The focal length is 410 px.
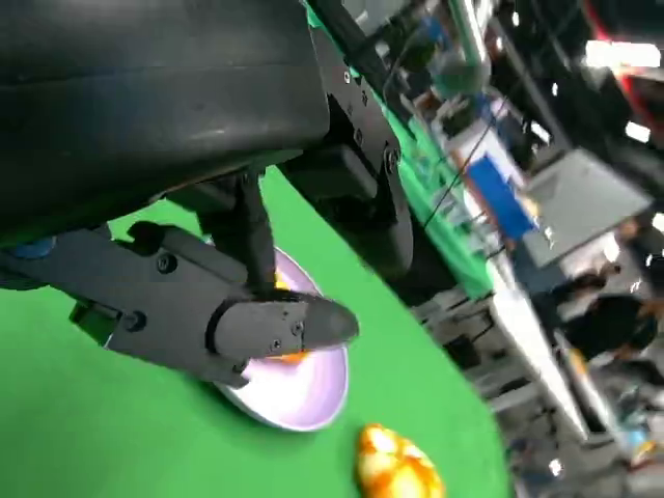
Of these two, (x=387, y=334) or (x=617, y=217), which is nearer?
(x=387, y=334)

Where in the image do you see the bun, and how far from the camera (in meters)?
(399, 469), 0.371 meters

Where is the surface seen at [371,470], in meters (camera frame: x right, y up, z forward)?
(0.031, -0.199, 0.365)

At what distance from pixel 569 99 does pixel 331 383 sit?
4.740m

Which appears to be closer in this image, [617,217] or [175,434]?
[175,434]

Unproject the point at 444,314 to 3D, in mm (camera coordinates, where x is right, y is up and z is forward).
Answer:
(273, -165, 1044)

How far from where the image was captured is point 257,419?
1.011 ft

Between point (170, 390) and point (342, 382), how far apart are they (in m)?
0.180

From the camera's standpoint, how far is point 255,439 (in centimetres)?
31.1

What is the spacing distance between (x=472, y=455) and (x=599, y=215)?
3.019 feet

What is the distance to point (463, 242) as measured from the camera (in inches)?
39.42

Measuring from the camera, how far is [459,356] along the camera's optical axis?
2173 mm

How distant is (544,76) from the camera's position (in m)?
4.109

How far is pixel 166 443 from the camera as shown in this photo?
255 mm

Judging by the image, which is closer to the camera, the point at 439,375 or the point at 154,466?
the point at 154,466

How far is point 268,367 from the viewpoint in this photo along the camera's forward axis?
362 millimetres

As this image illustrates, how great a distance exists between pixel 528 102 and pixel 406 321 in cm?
434.1

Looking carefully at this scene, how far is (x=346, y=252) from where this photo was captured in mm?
636

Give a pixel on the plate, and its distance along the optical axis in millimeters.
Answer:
(308, 390), 387 millimeters
